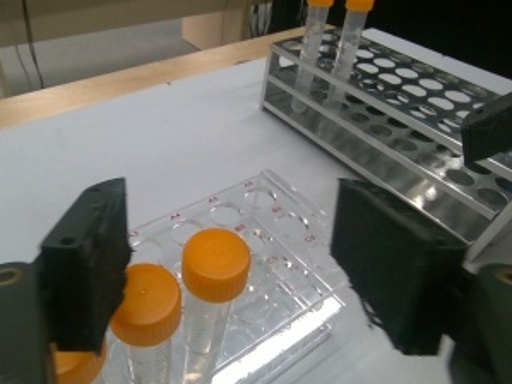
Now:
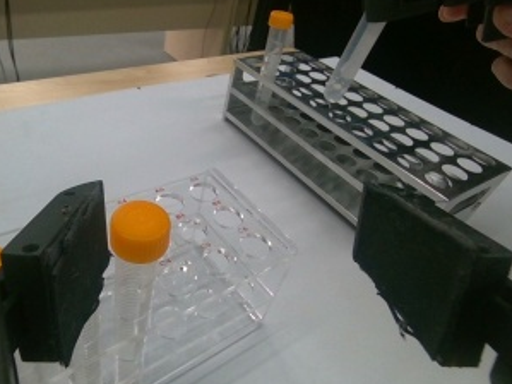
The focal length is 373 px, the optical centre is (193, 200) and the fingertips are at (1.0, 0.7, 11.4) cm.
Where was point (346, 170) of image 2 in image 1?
[406, 156]
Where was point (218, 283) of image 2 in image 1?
[288, 300]
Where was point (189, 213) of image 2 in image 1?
[248, 223]
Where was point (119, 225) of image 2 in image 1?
[193, 261]
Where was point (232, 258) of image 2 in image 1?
[301, 271]
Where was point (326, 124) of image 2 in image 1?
[379, 106]
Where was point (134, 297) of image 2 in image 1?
[204, 325]
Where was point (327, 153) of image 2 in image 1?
[382, 138]
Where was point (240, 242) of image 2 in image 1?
[308, 253]
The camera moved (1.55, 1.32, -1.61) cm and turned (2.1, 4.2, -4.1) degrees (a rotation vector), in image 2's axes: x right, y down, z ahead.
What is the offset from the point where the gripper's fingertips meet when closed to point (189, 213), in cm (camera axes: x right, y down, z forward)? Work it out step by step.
Match in image 1: (248, 223)
Lens distortion: small
Without the rotation = (248, 223) rotated by (-2.1, -4.2, 4.1) degrees = (218, 239)
Shift in x = 218 − 189 = 29 px
Pixels from centre = 218 − 193 = 25 px
Depth = (focal length × move right − pixels from centre × move ahead) / shift = (373 × 1.55 − 25 × (-1.61)) / 29 = (578.15 − (-40.25)) / 29 = 618.4 / 29 = 21.3 cm
Right of the camera = (x − centre x) × depth / focal length = (189 − 193) × 21.3 / 373 = -0.2 cm
Down from the camera = (y − centre y) × depth / focal length = (213 − 200) × 21.3 / 373 = 0.7 cm
From the fingertips = (right, down, depth) − fingertips = (-0.2, 0.7, 21.3) − (1.0, 0.7, 11.4) = (-1.2, 0.0, 9.9) cm
If I closed now, would that point be between the fingertips? no
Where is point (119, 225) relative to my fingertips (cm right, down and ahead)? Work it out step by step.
Match in image 1: (193, 261)
Lens distortion: small
Without the rotation = (193, 261) rotated by (-2.1, -4.2, 4.1) degrees = (161, 274)
Shift in y = 274 − 225 = 49 px
Pixels from centre = 274 − 200 = 74 px
Depth = (focal length × move down − pixels from centre × move ahead) / shift = (373 × 1.32 − 74 × (-1.61)) / 49 = (492.36 − (-119.14)) / 49 = 611.5 / 49 = 12.5 cm
Right of the camera = (x − centre x) × depth / focal length = (119 − 193) × 12.5 / 373 = -2.5 cm
Down from the camera = (y − centre y) × depth / focal length = (225 − 200) × 12.5 / 373 = 0.8 cm
From the fingertips = (right, down, depth) − fingertips = (-2.5, 0.8, 12.5) − (1.0, 0.7, 11.4) = (-3.5, 0.1, 1.1) cm
If I closed now, would that point be between the fingertips? maybe
